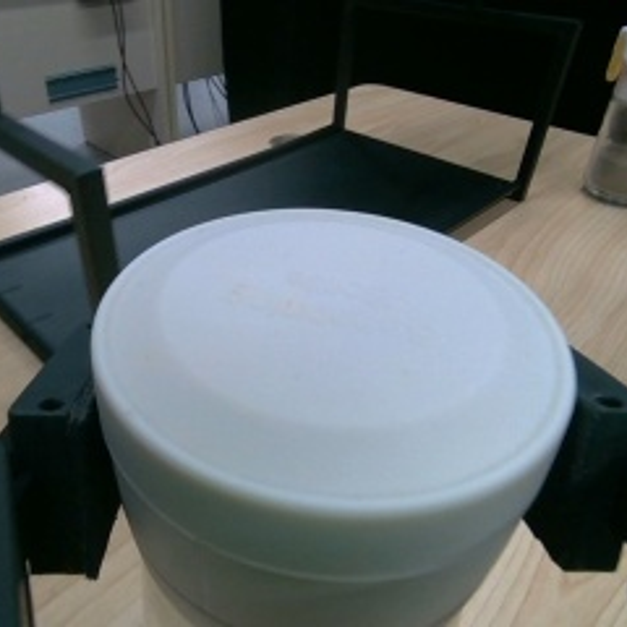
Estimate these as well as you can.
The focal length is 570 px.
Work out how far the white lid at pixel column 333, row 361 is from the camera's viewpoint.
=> Close to 6.8 cm.
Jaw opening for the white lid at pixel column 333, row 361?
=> Looks like 5.6 cm.
